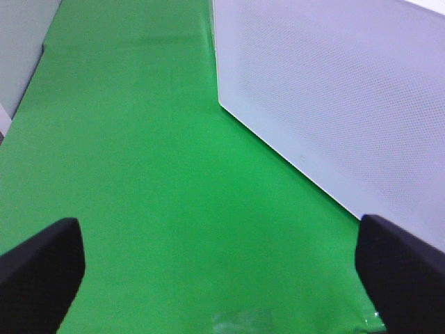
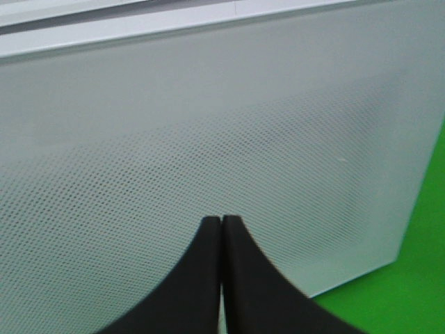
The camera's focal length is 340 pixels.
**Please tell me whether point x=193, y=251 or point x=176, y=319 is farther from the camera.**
point x=193, y=251

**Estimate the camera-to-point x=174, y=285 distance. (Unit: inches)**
3.0 inches

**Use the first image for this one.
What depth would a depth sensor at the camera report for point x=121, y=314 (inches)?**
13.8 inches

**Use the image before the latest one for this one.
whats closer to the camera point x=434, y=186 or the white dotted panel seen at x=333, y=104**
point x=434, y=186

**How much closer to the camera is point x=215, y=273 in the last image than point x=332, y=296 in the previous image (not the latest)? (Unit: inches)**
10.5 inches

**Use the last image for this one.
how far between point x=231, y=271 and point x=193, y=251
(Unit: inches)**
0.5 inches

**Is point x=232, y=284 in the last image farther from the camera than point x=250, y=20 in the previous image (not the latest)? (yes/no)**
no

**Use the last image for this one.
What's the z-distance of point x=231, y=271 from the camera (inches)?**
3.4 inches

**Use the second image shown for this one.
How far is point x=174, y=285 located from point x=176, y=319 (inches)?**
0.5 inches

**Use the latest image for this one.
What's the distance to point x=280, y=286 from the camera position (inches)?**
3.0 inches

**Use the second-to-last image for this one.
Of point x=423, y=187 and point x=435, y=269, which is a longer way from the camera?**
point x=423, y=187

